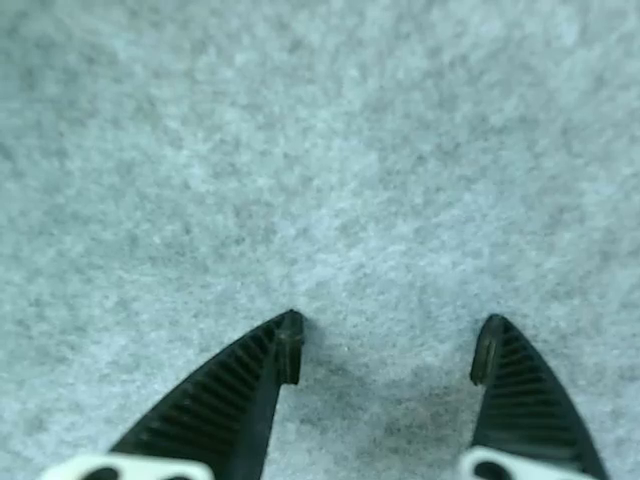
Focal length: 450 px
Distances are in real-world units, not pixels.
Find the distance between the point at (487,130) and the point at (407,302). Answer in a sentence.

Measured in 3D, the distance from the point at (487,130) to the point at (407,302) is 4 cm.

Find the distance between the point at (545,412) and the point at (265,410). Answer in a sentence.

Measured in 3D, the distance from the point at (545,412) to the point at (265,410) is 6 cm.

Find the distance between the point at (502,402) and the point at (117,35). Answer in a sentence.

Measured in 3D, the distance from the point at (502,402) to the point at (117,35) is 10 cm.

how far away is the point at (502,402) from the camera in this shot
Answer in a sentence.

The point at (502,402) appears at a camera distance of 9 cm.

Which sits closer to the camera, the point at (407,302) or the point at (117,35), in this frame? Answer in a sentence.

Looking at the point at (407,302) and the point at (117,35), what sits nearer the lens is the point at (117,35).

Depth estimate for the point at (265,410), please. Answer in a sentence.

From the lens, the point at (265,410) is about 10 cm away.

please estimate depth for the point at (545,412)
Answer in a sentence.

From where the picture was taken, the point at (545,412) is about 9 cm away.

